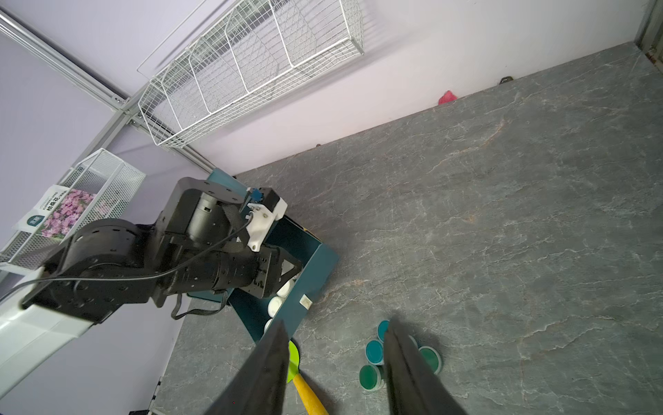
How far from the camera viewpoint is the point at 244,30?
51.0 cm

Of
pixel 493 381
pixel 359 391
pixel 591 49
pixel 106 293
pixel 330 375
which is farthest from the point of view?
pixel 591 49

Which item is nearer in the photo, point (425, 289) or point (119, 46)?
point (425, 289)

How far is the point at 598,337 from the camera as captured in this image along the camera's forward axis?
29.1cm

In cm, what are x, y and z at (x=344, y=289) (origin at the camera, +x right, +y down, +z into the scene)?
(2.5, 16.9, 48.3)

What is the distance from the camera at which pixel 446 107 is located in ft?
1.889

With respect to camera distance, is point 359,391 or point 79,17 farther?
point 79,17

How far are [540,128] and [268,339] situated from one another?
57.9cm

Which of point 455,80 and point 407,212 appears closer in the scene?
point 407,212

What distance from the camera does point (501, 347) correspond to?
0.330 m

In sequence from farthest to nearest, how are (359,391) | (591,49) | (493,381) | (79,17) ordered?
(79,17), (591,49), (359,391), (493,381)

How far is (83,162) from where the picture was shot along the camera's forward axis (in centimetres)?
58.0

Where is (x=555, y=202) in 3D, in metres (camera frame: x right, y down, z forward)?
(0.362, 0.001, 0.377)

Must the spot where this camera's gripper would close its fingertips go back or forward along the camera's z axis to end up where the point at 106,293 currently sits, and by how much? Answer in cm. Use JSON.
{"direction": "forward", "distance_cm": 10.6}

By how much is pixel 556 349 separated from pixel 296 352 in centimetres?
41.3

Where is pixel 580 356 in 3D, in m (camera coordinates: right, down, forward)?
(0.310, 0.180, 0.291)

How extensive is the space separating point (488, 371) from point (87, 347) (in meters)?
0.836

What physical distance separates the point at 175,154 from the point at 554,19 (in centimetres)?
105.8

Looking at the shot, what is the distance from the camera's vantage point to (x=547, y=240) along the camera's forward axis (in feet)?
1.179

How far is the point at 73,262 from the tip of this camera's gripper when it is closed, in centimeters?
24.3

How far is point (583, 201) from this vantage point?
36.1 cm

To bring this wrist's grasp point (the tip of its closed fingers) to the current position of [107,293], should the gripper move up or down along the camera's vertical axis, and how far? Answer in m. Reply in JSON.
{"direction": "down", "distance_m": 0.024}

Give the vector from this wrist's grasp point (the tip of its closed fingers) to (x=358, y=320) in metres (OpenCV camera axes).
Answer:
(0.048, 0.159, 0.347)

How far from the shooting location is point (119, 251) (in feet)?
0.715

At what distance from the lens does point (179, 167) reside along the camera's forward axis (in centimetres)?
82.7

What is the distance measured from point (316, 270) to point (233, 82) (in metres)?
0.524

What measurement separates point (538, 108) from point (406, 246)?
1.205 ft
